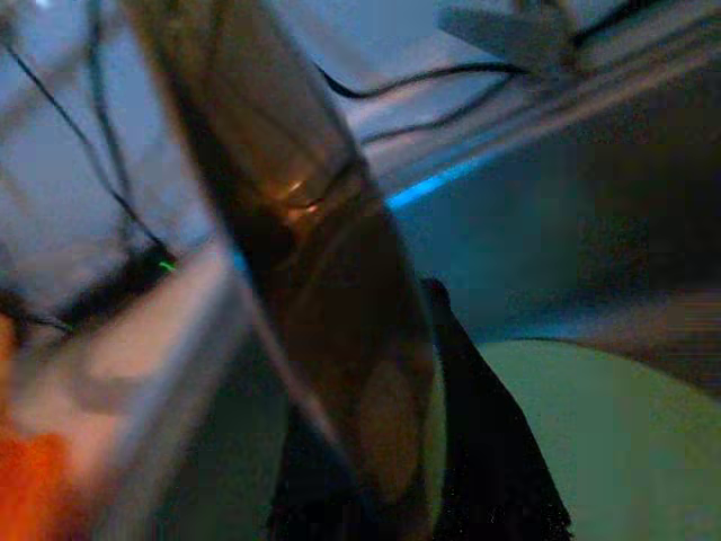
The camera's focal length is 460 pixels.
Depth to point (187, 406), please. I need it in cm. About 24.5 centimeters.
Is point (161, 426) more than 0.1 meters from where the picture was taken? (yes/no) Yes.
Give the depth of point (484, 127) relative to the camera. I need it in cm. About 31.3 centimeters.
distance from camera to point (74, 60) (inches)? About 14.2 inches.
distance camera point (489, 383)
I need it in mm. About 75 millimeters.
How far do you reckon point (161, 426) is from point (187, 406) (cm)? About 1.6 centimeters.
